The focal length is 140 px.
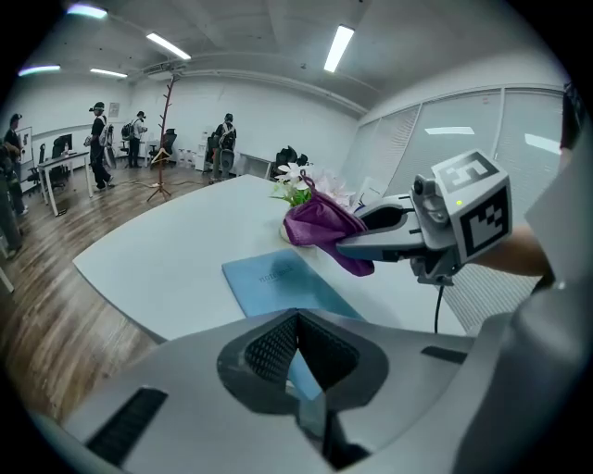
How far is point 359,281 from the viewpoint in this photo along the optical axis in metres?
0.296

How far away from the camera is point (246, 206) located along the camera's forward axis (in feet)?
1.448

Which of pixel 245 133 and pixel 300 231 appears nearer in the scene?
pixel 300 231

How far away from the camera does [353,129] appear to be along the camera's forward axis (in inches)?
123.55

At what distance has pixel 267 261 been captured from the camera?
0.244 m

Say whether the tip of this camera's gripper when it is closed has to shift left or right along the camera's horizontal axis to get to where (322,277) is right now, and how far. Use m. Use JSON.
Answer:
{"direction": "right", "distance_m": 0.045}

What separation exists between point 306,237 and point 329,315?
3.36 inches

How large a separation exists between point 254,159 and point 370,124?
9.971 feet

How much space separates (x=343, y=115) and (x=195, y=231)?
179.11 inches

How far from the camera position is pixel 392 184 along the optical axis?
151.9 centimetres

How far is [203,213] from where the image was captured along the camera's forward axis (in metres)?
0.322

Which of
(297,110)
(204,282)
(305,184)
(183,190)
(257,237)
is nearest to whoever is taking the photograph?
(204,282)

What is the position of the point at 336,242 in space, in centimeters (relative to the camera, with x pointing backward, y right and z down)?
(-17.5, 5.1, 0.6)

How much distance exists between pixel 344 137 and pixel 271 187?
377.4 centimetres

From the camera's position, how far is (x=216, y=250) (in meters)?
0.235

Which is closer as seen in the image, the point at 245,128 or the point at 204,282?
the point at 204,282

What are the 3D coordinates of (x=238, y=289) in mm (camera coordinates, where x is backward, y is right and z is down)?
(-180, -80, 73)

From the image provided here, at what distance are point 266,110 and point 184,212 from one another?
4.364 m

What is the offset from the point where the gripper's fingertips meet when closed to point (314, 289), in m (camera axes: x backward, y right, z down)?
(-0.115, 0.022, 0.034)

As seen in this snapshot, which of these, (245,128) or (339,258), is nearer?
(339,258)

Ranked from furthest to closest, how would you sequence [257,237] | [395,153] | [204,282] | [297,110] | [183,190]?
[297,110] > [183,190] > [395,153] > [257,237] > [204,282]

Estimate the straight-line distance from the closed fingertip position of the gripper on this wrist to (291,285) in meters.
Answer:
0.110

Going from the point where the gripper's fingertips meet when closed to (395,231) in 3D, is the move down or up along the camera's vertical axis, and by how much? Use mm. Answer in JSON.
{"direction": "up", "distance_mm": 59}

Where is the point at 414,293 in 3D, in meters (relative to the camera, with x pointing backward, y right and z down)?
(-0.314, 0.337, 0.163)

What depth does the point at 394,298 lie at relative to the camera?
276mm

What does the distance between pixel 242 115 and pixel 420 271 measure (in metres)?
4.819

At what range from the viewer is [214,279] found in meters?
0.186
